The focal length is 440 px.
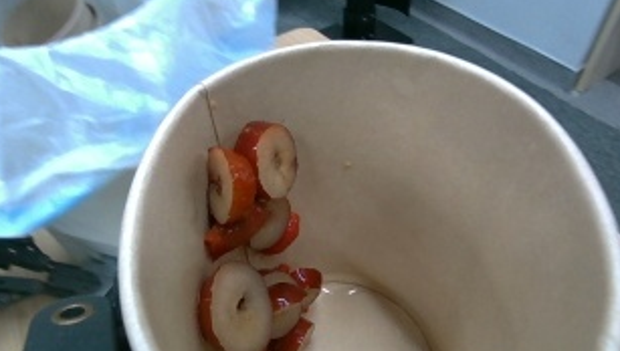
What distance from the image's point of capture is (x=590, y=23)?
1.337 m

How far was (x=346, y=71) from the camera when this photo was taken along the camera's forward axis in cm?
10.4

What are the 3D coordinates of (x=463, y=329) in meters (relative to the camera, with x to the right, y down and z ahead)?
(0.043, 0.043, 0.121)

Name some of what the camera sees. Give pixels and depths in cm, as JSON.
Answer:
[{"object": "cup", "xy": [384, 206], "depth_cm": 14.0}]

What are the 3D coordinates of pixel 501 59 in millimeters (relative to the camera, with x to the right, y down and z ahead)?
(698, -422, 1620)

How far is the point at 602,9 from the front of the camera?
1.291 metres

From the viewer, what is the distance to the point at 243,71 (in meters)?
0.093

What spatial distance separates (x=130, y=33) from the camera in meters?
0.216

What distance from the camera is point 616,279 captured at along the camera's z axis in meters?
0.065

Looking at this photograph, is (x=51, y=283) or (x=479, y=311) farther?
(x=51, y=283)

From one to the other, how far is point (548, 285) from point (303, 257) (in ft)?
0.306

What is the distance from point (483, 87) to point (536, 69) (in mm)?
1672

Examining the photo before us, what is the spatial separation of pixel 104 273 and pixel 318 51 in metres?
0.362

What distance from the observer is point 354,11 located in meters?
1.658

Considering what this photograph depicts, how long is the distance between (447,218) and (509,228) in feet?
0.088

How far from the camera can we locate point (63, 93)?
0.208 m

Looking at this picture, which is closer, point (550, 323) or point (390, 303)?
point (550, 323)
